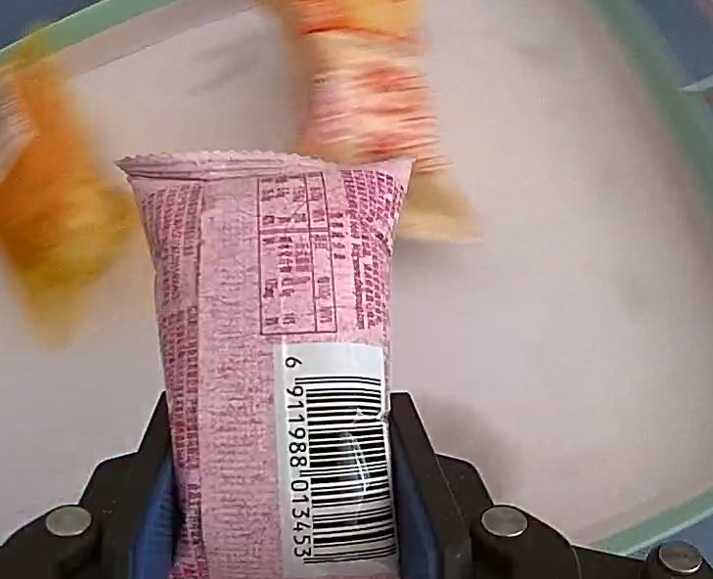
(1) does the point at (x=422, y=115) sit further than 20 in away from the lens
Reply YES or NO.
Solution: NO
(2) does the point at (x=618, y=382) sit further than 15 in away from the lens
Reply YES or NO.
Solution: NO
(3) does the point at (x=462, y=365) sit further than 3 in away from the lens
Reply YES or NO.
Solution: YES
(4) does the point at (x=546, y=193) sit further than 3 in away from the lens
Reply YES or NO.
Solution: YES
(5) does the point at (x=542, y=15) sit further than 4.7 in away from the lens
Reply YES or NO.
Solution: YES
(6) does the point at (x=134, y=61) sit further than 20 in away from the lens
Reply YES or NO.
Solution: NO
